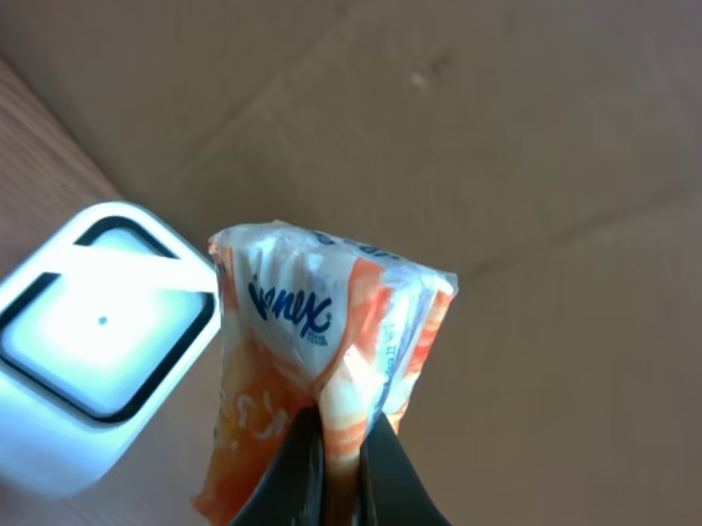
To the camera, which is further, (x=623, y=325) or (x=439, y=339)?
(x=439, y=339)

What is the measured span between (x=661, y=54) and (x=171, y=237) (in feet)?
0.728

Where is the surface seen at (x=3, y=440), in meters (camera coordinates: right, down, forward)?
(-0.145, 0.074, 0.195)

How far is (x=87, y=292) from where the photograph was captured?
0.211m

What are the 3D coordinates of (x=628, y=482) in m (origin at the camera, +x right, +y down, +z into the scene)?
(0.160, 0.127, 0.272)

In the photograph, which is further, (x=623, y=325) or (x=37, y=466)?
(x=623, y=325)

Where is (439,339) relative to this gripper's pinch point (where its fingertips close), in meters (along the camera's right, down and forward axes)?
(0.053, 0.011, 0.183)

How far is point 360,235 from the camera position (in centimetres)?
26.4

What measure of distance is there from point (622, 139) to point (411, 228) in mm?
102

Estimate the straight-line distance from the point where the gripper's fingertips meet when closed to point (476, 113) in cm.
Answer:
15.7

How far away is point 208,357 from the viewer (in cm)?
32.5

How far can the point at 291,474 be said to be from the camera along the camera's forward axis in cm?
6.6

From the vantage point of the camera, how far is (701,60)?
0.162 metres

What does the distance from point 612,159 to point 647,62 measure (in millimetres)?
37

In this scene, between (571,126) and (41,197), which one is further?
(41,197)

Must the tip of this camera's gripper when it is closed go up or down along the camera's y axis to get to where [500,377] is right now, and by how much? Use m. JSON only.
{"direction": "down", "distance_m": 0.032}

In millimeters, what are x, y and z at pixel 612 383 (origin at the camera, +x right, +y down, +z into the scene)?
(135, 62, 244)

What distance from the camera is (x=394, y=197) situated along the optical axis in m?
0.243

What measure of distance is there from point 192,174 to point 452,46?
17.7cm

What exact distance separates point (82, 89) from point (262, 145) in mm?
138

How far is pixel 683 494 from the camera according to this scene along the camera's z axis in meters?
0.260

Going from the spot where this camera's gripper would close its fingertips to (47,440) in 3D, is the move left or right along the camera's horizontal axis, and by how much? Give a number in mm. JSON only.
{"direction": "left", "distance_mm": 128}

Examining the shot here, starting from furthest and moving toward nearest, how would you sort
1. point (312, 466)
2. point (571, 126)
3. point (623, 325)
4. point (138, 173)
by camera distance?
point (138, 173) → point (623, 325) → point (571, 126) → point (312, 466)

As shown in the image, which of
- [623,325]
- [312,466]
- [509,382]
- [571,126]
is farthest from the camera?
[509,382]

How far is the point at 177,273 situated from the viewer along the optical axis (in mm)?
234

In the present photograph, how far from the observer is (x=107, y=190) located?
0.321 metres

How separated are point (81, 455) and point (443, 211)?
19.8cm
